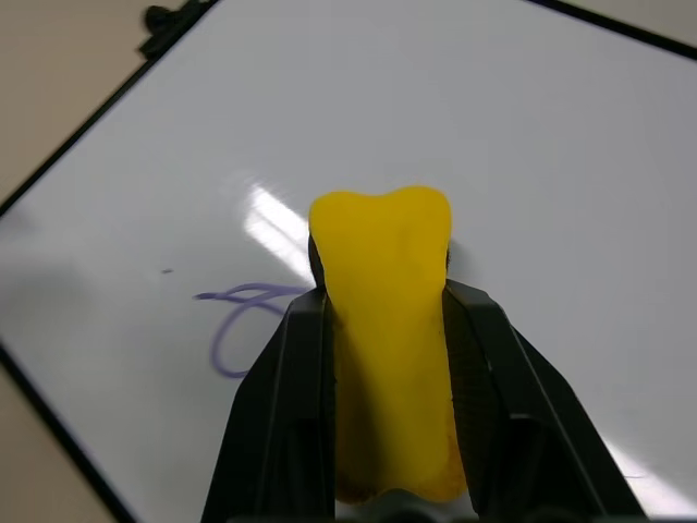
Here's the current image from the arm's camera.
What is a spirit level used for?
It shows whether a surface is perfectly horizontal or vertical.

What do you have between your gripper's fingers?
A yellow bone-shaped object

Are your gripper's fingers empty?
No, they're holding something.

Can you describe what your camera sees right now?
A black gripper holds a yellow bone-shaped object over a glossy white board with a black edge and a purple looping line on it.

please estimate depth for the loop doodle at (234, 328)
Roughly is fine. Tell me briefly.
I'd estimate 0.12 metres.

